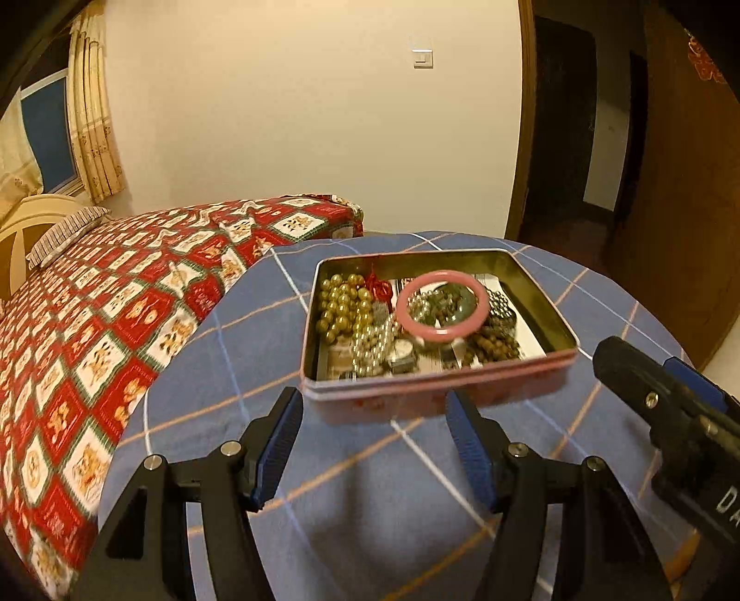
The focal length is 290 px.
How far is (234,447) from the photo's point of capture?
7.4 cm

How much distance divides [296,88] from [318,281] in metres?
1.444

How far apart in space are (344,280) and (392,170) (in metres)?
1.206

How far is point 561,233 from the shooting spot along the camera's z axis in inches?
74.20

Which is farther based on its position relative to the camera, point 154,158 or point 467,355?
point 154,158

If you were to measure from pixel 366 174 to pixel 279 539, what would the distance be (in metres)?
1.469

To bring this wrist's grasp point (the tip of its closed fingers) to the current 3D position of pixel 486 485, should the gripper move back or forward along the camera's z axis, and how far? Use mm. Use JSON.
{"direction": "back", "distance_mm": 63}

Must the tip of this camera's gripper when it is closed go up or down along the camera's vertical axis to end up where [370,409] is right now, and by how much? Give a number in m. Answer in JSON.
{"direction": "down", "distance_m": 0.024}

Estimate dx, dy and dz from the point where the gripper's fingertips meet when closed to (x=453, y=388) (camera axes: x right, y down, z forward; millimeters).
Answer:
(50, 9, 39)

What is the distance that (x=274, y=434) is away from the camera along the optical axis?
84 millimetres

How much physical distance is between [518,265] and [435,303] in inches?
3.92

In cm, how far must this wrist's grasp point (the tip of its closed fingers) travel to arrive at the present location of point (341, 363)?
10.3

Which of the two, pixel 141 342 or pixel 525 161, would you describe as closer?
pixel 141 342

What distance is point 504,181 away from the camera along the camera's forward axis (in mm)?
1130

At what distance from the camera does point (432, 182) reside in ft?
4.095

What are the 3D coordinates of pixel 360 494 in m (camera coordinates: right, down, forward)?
(-0.008, 0.109, 0.151)

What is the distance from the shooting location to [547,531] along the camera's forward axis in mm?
115

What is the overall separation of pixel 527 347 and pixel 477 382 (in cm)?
9.2

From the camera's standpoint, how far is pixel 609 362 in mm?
82

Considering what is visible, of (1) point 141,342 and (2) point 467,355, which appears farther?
(1) point 141,342

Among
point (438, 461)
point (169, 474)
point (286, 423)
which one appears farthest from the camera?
point (438, 461)

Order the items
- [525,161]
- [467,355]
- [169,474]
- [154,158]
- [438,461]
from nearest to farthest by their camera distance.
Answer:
[169,474]
[438,461]
[467,355]
[525,161]
[154,158]

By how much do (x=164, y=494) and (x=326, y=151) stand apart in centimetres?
154.2

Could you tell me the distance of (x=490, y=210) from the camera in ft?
4.102

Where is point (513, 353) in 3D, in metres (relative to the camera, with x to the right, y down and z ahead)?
(0.115, 0.029, 0.213)

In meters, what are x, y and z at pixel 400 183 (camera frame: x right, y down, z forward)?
(0.139, -0.672, 1.299)

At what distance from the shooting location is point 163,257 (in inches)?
15.86
